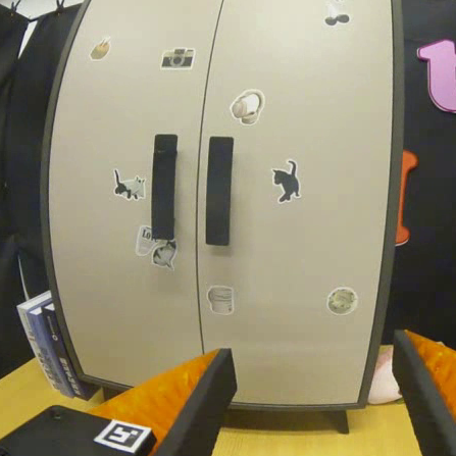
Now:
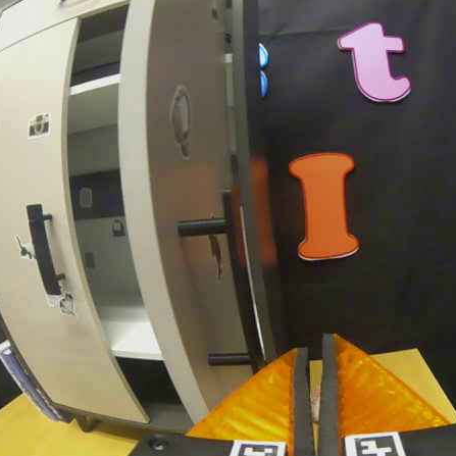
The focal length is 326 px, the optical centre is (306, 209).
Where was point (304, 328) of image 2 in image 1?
hidden
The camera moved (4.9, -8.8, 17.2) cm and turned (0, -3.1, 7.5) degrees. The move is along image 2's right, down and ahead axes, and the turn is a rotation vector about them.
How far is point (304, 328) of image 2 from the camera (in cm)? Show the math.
Match in image 1: hidden, so can't triangulate
Depth by eye ≈ 37.2 cm
